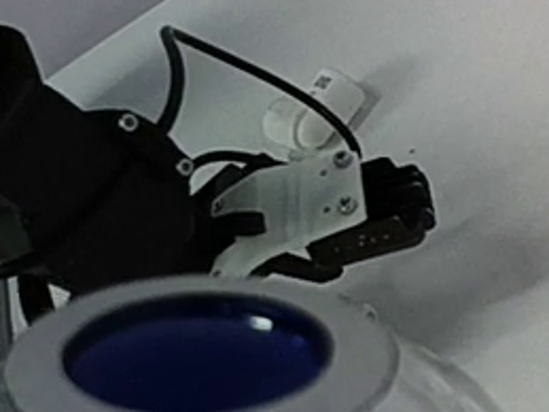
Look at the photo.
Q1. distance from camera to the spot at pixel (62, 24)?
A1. 72.8 centimetres.

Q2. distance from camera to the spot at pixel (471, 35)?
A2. 50.8 centimetres.

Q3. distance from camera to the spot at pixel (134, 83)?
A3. 65.7 centimetres.

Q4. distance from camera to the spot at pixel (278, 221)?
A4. 29.5 centimetres.

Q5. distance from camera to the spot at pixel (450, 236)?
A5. 42.3 centimetres.

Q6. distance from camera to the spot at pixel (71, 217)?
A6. 21.0 centimetres.

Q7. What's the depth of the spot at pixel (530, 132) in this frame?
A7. 43.9 centimetres.

